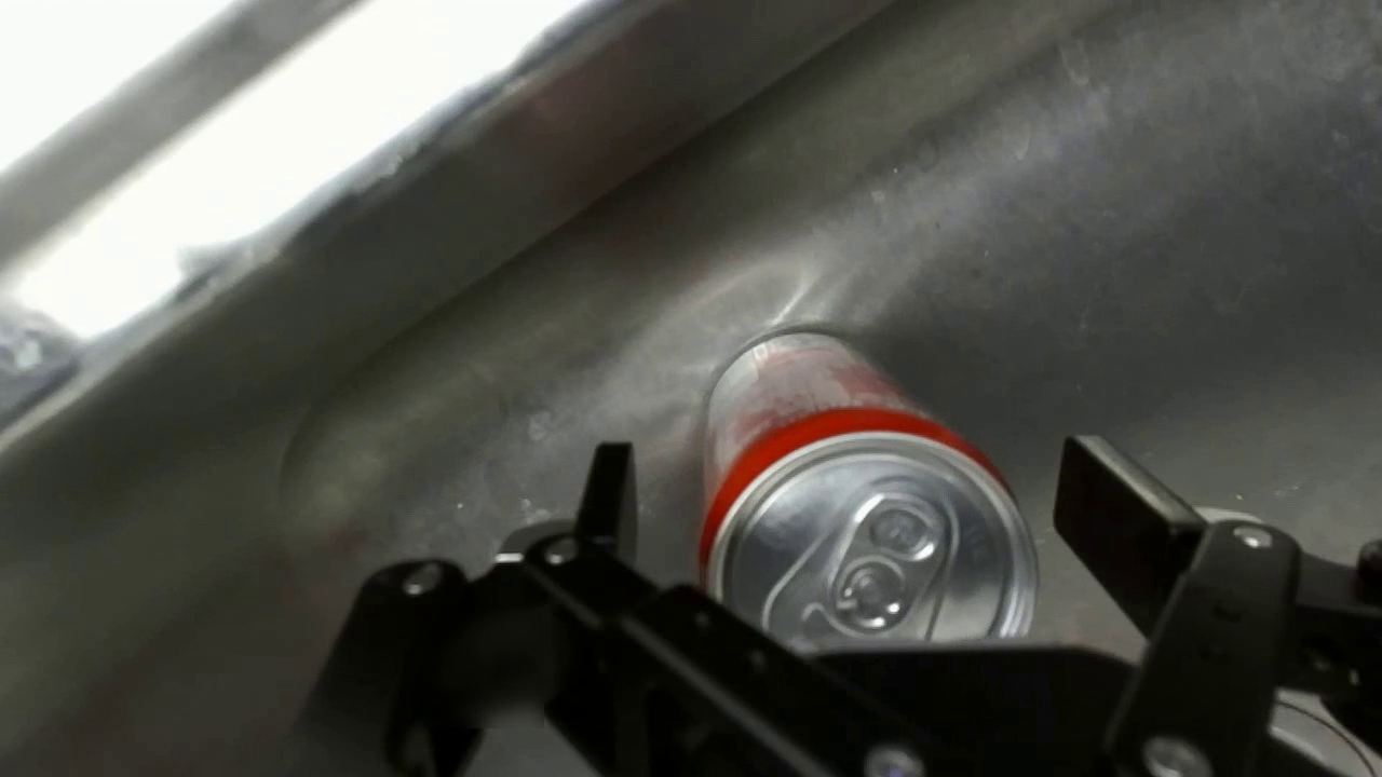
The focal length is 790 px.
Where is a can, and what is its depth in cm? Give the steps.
Position in the image: (866, 537)
Edge pixels: (706, 498), (1001, 477)
Apparent span = sqrt((1001 - 706)**2 + (498 - 477)**2) = 296 px
Real span ~ 5.2 cm
Distance = focal length * real span / apparent span = 790 * 5.2 / 296 = 13.9 cm
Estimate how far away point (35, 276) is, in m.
0.097
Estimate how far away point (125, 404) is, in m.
0.114
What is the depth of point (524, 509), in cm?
24.1
